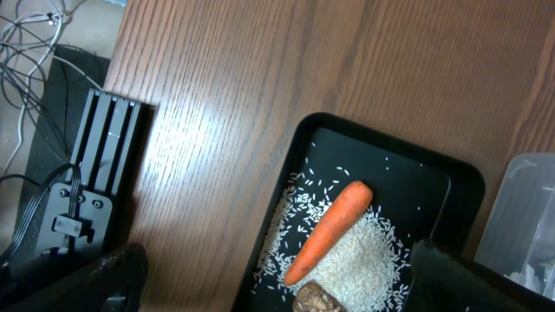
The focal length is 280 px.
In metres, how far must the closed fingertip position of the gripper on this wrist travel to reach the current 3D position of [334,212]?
0.198

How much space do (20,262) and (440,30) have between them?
0.483m

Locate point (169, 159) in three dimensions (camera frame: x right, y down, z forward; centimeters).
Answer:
(-12.3, 0.3, 31.4)

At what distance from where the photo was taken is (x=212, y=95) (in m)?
0.309

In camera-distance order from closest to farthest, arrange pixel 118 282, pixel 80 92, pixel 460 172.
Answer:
pixel 118 282
pixel 460 172
pixel 80 92

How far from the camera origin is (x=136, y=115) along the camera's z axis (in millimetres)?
296

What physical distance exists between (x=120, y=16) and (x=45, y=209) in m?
1.096

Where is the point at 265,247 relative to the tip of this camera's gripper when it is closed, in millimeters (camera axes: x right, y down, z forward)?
(-14, 66, 214)

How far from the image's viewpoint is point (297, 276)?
0.296 m

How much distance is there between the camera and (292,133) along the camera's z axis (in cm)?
30.8

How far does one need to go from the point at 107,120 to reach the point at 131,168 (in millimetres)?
57

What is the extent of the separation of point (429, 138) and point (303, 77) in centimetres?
15.1

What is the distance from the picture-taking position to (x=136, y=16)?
12.14 inches

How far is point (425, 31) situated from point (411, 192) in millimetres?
173

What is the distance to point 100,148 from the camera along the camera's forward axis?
11.63 inches

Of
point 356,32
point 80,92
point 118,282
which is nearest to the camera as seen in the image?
point 118,282

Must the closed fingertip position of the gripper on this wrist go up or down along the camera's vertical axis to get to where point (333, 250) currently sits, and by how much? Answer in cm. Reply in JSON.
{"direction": "down", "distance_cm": 6.7}

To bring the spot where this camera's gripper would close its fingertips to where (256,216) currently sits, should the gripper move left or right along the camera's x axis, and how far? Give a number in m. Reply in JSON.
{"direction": "left", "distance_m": 0.025}

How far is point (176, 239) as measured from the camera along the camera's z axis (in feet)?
1.042

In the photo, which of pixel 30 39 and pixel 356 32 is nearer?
pixel 356 32

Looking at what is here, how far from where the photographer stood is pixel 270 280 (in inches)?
12.21

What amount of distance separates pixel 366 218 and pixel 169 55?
279mm

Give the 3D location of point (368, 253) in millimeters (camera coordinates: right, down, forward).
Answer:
(95, 103, 299)

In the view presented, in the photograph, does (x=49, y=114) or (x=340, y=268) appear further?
(x=49, y=114)

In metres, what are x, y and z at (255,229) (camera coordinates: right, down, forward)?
(-0.027, 0.081, 0.313)

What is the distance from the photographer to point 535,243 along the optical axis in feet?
0.785

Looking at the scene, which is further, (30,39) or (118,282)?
(30,39)
